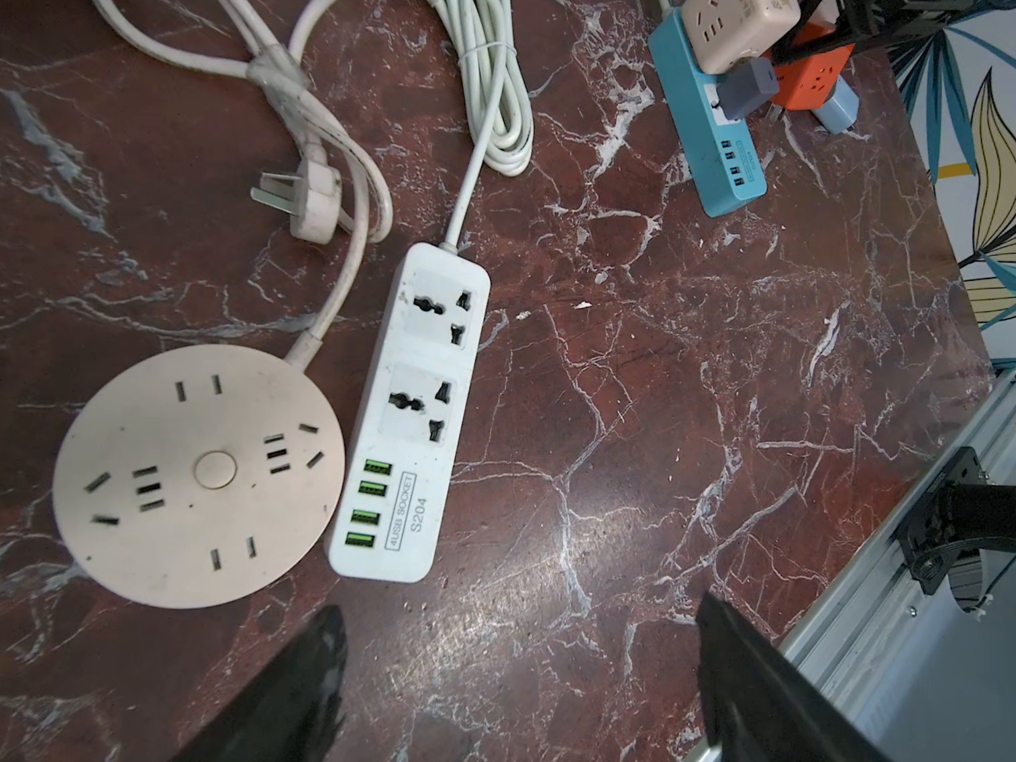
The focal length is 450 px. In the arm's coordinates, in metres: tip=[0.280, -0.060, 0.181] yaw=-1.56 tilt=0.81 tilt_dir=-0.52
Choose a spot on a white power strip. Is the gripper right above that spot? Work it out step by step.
White power strip: at (415, 410)
Spot straight below the gripper: (390, 537)
Offset right in the picture ≈ 0.009 m
Offset up in the picture ≈ 0.057 m
Picture right, in the arm's axes = (cos(yaw), sin(yaw)) = (cos(-1.56), sin(-1.56)) = (0.011, -1.000)
Picture up, in the arm's axes = (-sin(yaw), cos(yaw)) = (1.000, 0.011)
Move = offset right × picture right + offset up × picture up = 0.009 × (0.011, -1.000) + 0.057 × (1.000, 0.011) = (0.057, -0.008) m
Goal = tip + move = (0.280, -0.060) + (0.057, -0.008) = (0.337, -0.068) m
Length of the move = √(0.057² + (-0.008)²) = 0.058 m
Lined up (within 0.02 m)? 0.058 ≥ 0.02, so no
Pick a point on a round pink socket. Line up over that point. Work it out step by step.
Round pink socket: at (198, 477)
Spot straight below the gripper: (390, 537)
Offset right in the picture ≈ -0.079 m
Offset up in the picture ≈ 0.027 m
Picture right, in the arm's axes = (cos(yaw), sin(yaw)) = (cos(-1.56), sin(-1.56)) = (0.011, -1.000)
Picture up, in the arm's axes = (-sin(yaw), cos(yaw)) = (1.000, 0.011)
Move = offset right × picture right + offset up × picture up = -0.079 × (0.011, -1.000) + 0.027 × (1.000, 0.011) = (0.026, 0.079) m
Goal = tip + move = (0.280, -0.060) + (0.026, 0.079) = (0.306, 0.019) m
Length of the move = √(0.026² + 0.079²) = 0.083 m
Lined up already (within 0.02 m)? 0.083 ≥ 0.02, so no
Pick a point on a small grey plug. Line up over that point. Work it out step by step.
Small grey plug: at (747, 86)
Spot straight below the gripper: (390, 537)
Offset right in the picture ≈ 0.256 m
Offset up in the picture ≈ 0.308 m
Picture right, in the arm's axes = (cos(yaw), sin(yaw)) = (cos(-1.56), sin(-1.56)) = (0.011, -1.000)
Picture up, in the arm's axes = (-sin(yaw), cos(yaw)) = (1.000, 0.011)
Move = offset right × picture right + offset up × picture up = 0.256 × (0.011, -1.000) + 0.308 × (1.000, 0.011) = (0.311, -0.253) m
Goal = tip + move = (0.280, -0.060) + (0.311, -0.253) = (0.591, -0.313) m
Length of the move = √(0.311² + (-0.253)²) = 0.401 m
Lined up already (within 0.02 m)? 0.401 ≥ 0.02, so no
